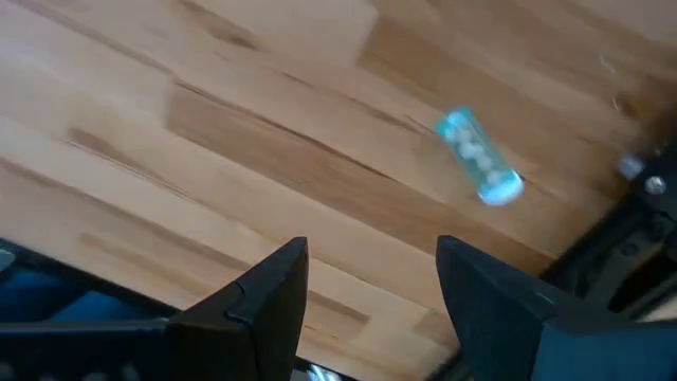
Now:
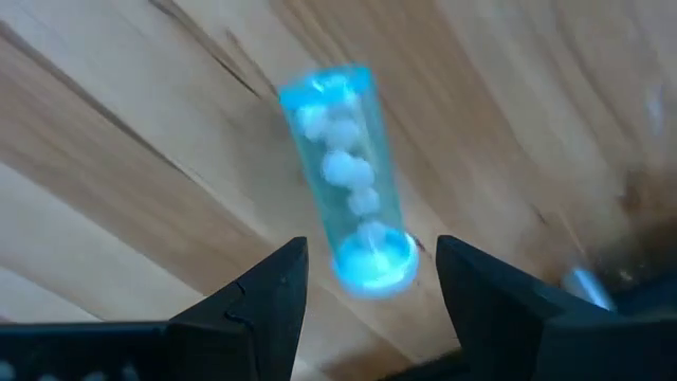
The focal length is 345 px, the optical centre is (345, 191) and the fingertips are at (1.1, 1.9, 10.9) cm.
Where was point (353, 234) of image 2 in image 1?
[485, 180]
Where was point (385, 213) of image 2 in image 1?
[498, 166]
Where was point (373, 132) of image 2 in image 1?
[480, 130]
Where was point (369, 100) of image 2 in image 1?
[473, 117]
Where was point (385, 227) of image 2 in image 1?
[500, 172]
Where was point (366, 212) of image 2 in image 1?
[488, 168]
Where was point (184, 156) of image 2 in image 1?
[396, 173]
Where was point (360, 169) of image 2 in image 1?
[481, 148]
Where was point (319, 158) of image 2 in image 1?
[458, 149]
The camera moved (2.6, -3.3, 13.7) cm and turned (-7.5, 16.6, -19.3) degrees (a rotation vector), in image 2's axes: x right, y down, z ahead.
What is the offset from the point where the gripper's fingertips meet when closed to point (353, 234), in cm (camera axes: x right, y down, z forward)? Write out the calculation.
In image 1: (485, 180)
Lens distortion: small
Without the rotation = (485, 180) rotated by (7.5, -16.6, 19.3) degrees = (384, 165)
Shift in y = 165 - 234 = -69 px
Pixels from centre = 165 - 191 = -26 px
Depth = (focal length * move down - pixels from centre * move ahead) / shift = (345 * (-3.3) - (-26) * 13.7) / (-69) = (-1138.5 - (-356.2)) / (-69) = -782.3 / (-69) = 11.3 cm
Right of the camera = (x - centre x) * depth / focal length = (353 - 345) * 11.3 / 345 = 0.3 cm
Down from the camera = (y - centre y) * depth / focal length = (234 - 191) * 11.3 / 345 = 1.4 cm
Offset = (right, down, depth) - fingertips = (0.3, 1.4, 11.3) - (1.1, 1.9, 10.9) = (-0.8, -0.5, 0.4) cm
Between the fingers? maybe
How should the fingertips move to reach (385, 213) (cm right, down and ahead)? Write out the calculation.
In image 1: (498, 166)
Lens distortion: small
Without the rotation = (498, 166) rotated by (7.5, -16.6, 19.3) degrees = (399, 157)
Shift in y = 157 - 213 = -56 px
Pixels from centre = 157 - 191 = -34 px
Depth = (focal length * move down - pixels from centre * move ahead) / shift = (345 * (-3.3) - (-34) * 13.7) / (-56) = (-1138.5 - (-465.8)) / (-56) = -672.7 / (-56) = 12.0 cm
Right of the camera = (x - centre x) * depth / focal length = (385 - 345) * 12.0 / 345 = 1.4 cm
Down from the camera = (y - centre y) * depth / focal length = (213 - 191) * 12.0 / 345 = 0.8 cm
Offset = (right, down, depth) - fingertips = (1.4, 0.8, 12.0) - (1.1, 1.9, 10.9) = (0.3, -1.1, 1.1) cm
Between the fingers? maybe
